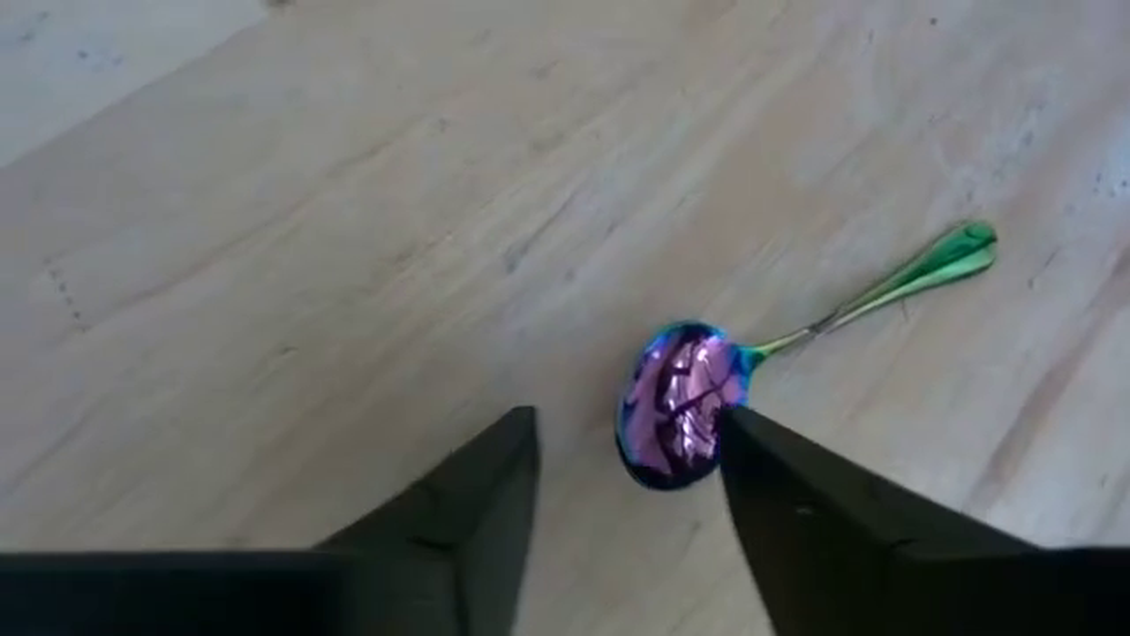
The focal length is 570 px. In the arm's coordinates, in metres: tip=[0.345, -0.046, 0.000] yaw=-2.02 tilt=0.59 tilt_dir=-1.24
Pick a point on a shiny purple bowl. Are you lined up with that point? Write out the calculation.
Shiny purple bowl: pixel (673, 405)
Spot straight below the gripper: (622, 423)
Offset right in the image ≈ 0.004 m
Offset up in the image ≈ 0.004 m
Image right, in the arm's axes = (cos(yaw), sin(yaw)) = (cos(-2.02), sin(-2.02)) = (-0.434, -0.901)
Image up, in the arm's axes = (-sin(yaw), cos(yaw)) = (0.901, -0.434)
Move = offset right × image right + offset up × image up = 0.004 × (-0.434, -0.901) + 0.004 × (0.901, -0.434) = (0.002, -0.005) m
Goal = tip + move = (0.345, -0.046) + (0.002, -0.005) = (0.347, -0.051) m
Length of the move = √(0.002² + (-0.005)²) = 0.005 m
Lined up (within 0.02 m)? 0.005 < 0.02, so yes
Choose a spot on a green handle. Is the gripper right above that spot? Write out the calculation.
Green handle: pixel (901, 288)
Spot straight below the gripper: (622, 423)
Offset right in the image ≈ 0.082 m
Offset up in the image ≈ 0.030 m
Image right, in the arm's axes = (cos(yaw), sin(yaw)) = (cos(-2.02), sin(-2.02)) = (-0.434, -0.901)
Image up, in the arm's axes = (-sin(yaw), cos(yaw)) = (0.901, -0.434)
Move = offset right × image right + offset up × image up = 0.082 × (-0.434, -0.901) + 0.030 × (0.901, -0.434) = (-0.009, -0.087) m
Goal = tip + move = (0.345, -0.046) + (-0.009, -0.087) = (0.336, -0.133) m
Length of the move = √((-0.009)² + (-0.087)²) = 0.087 m
Lined up (within 0.02 m)? 0.087 ≥ 0.02, so no
